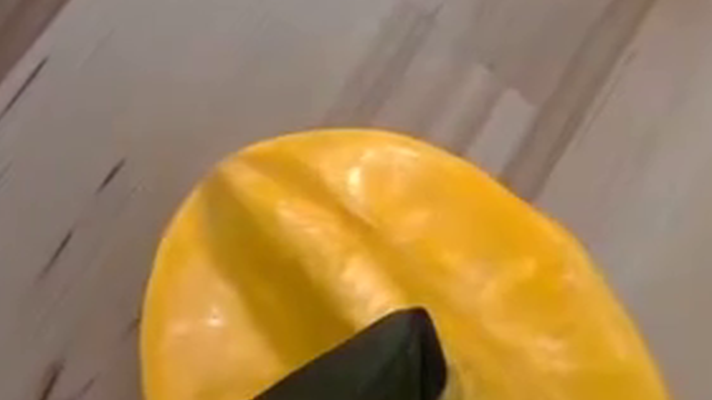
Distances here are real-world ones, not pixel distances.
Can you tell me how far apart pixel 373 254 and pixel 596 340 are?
41mm

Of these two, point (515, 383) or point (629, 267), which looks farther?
point (629, 267)

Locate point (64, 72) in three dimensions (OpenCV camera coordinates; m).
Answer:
(-0.050, -0.023, 0.158)

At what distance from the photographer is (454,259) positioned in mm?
138

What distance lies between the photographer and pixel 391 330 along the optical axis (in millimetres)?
100

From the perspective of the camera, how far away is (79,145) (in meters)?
0.159

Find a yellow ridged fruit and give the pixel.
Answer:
[513, 355]

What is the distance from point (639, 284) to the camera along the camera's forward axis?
0.188 metres

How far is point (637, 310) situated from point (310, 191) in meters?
0.092

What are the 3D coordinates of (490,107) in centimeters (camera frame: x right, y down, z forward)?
(3.0, -2.0, 17.9)

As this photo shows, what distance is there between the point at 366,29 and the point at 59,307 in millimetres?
78

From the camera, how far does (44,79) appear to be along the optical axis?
15.8cm

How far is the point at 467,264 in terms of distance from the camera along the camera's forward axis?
0.453 feet

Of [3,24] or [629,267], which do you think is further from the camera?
[629,267]

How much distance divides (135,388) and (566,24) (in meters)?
0.118

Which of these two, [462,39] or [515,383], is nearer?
[515,383]

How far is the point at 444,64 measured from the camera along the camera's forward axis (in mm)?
176

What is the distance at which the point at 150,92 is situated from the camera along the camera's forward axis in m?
0.162
